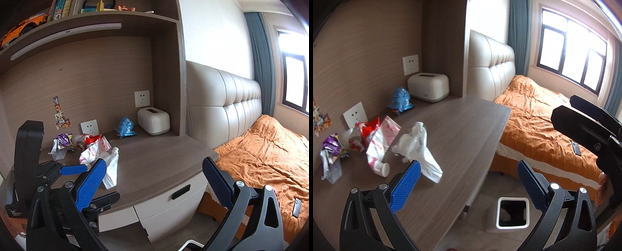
> Distance from camera to the surface at [149, 59] minus distance to the surface at [161, 40]: what is it?
11.3cm.
> Using depth, how far is the surface at [193, 42] from the built-in wooden counter located at [154, 164]?
80.9cm.
> I want to know how far the surface at [85, 180] is from the camera.
7.3cm.
> So which is further, the surface at [193, 42] or the surface at [176, 38]?
The surface at [193, 42].
> how far the surface at [176, 38] from the surface at [85, 98]
48.2cm.
> Please tell me the depth of the built-in wooden counter located at [154, 164] as seen from the camera.
36.1cm.
> I want to know how far the surface at [160, 35] is from the camera.
44.6cm.
> Checking: how far is the surface at [85, 98] from my camera right now?
48.8cm.
